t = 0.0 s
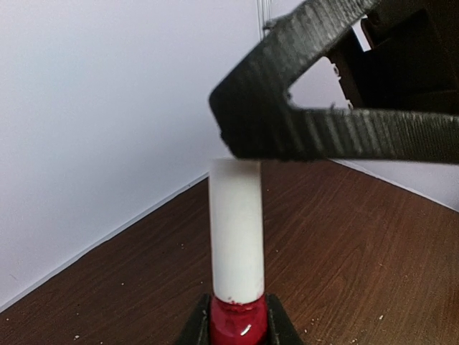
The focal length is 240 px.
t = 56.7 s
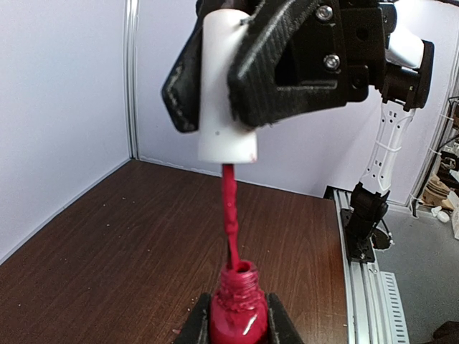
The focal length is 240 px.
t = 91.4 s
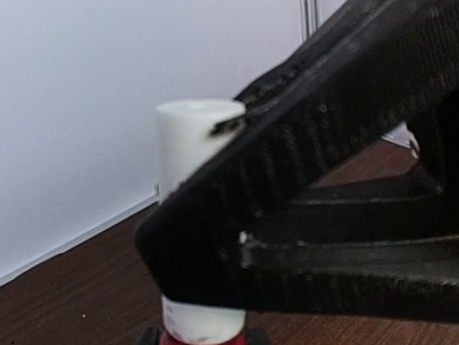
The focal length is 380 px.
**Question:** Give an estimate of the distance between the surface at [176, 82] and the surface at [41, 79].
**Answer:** 22.9 centimetres or so.

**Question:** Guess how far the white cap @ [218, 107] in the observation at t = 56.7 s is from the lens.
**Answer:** Maybe 5.8 centimetres.

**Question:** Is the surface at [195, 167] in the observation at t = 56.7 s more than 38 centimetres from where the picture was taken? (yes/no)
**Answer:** Yes

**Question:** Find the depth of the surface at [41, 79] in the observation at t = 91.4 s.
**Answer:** Its depth is about 46.9 centimetres.

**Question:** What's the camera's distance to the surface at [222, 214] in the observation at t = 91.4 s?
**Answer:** That's 5.2 centimetres.

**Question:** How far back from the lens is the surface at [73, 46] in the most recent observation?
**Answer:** It's about 48.4 centimetres away.

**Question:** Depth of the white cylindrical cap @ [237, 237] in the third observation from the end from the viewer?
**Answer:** 6.5 centimetres, roughly.

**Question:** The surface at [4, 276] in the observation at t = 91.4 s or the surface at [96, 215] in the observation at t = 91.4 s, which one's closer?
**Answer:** I'd say the surface at [4, 276] in the observation at t = 91.4 s.

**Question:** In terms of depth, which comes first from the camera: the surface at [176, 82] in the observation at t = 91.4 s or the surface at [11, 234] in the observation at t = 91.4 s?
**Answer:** Closer: the surface at [11, 234] in the observation at t = 91.4 s

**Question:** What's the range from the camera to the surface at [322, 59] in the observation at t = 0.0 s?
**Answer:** It's 59.5 centimetres away.

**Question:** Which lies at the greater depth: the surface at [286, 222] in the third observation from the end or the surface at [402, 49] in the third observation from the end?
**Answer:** The surface at [286, 222] in the third observation from the end, I'd say.

